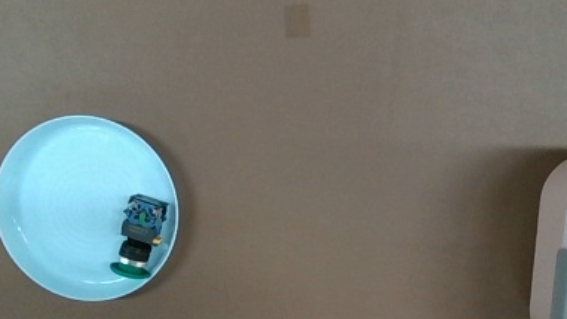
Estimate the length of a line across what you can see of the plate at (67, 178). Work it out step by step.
Real size: about 18.5 cm
Opposite edges: (86, 116), (86, 300)
Size in pixels = 300 - 116 = 184 px
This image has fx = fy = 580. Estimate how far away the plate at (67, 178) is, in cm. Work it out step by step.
Distance = focal length * real size / size in pixels = 580 * 18.5 / 184 = 58.3 cm
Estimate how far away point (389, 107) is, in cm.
55.2
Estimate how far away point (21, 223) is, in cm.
58.7
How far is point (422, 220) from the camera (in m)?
0.570
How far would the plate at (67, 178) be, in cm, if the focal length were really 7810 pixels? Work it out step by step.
Distance = focal length * real size / size in pixels = 7810 * 18.5 / 184 = 785.2 cm
